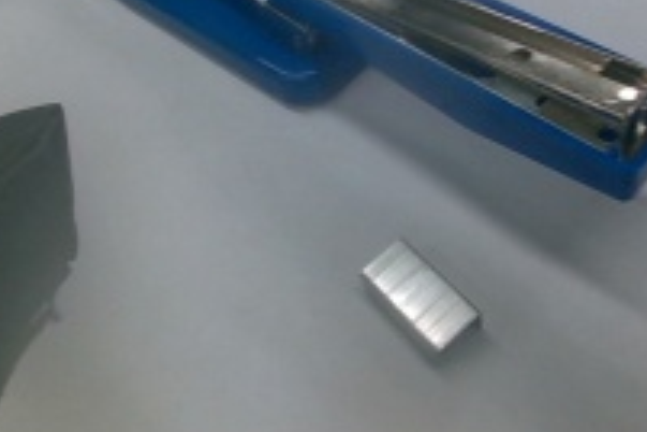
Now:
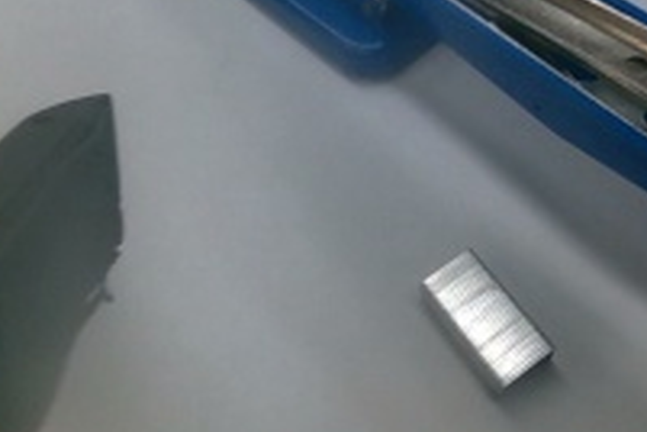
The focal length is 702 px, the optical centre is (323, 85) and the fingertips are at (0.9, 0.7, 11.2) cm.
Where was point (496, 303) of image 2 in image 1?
[427, 281]
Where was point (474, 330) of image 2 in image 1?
[409, 306]
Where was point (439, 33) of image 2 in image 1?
[366, 58]
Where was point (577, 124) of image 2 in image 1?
[481, 115]
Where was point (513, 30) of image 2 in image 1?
[419, 42]
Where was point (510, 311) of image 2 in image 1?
[439, 286]
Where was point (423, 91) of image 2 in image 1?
[356, 111]
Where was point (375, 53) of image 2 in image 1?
[308, 80]
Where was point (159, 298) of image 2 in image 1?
[116, 311]
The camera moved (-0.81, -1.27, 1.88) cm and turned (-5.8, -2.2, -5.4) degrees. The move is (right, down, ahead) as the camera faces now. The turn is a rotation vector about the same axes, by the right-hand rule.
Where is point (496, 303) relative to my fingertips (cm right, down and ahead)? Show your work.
Same point in image 1: (427, 281)
Lens distortion: small
Without the rotation = (427, 281) rotated by (5.8, 2.2, 5.4) degrees = (437, 217)
Parallax in y = 217 - 303 = -86 px
Pixels from centre = 217 - 85 = 132 px
Depth = (focal length · move down - pixels from centre · move ahead) / parallax = (702 · (-1.27) - 132 · 1.88) / (-86) = (-891.54 - 248.16) / (-86) = -1139.7 / (-86) = 13.3 cm
Right of the camera = (x - centre x) · depth / focal length = (496 - 323) · 13.3 / 702 = 3.3 cm
Down from the camera = (y - centre y) · depth / focal length = (303 - 85) · 13.3 / 702 = 4.1 cm
From the fingertips = (right, down, depth) - fingertips = (3.3, 4.1, 13.3) - (0.9, 0.7, 11.2) = (2.4, 3.4, 2.1) cm
Would the fingertips close on that exact spot? no
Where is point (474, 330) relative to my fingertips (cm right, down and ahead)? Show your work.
Same point in image 1: (409, 306)
Lens distortion: small
Without the rotation = (409, 306) rotated by (5.8, 2.2, 5.4) degrees = (416, 239)
Parallax in y = 239 - 330 = -91 px
Pixels from centre = 239 - 85 = 154 px
Depth = (focal length · move down - pixels from centre · move ahead) / parallax = (702 · (-1.27) - 154 · 1.88) / (-91) = (-891.54 - 289.52) / (-91) = -1181.06 / (-91) = 13.0 cm
Right of the camera = (x - centre x) · depth / focal length = (474 - 323) · 13.0 / 702 = 2.8 cm
Down from the camera = (y - centre y) · depth / focal length = (330 - 85) · 13.0 / 702 = 4.5 cm
From the fingertips = (right, down, depth) - fingertips = (2.8, 4.5, 13.0) - (0.9, 0.7, 11.2) = (1.9, 3.8, 1.8) cm
Would the fingertips close on that exact spot? no
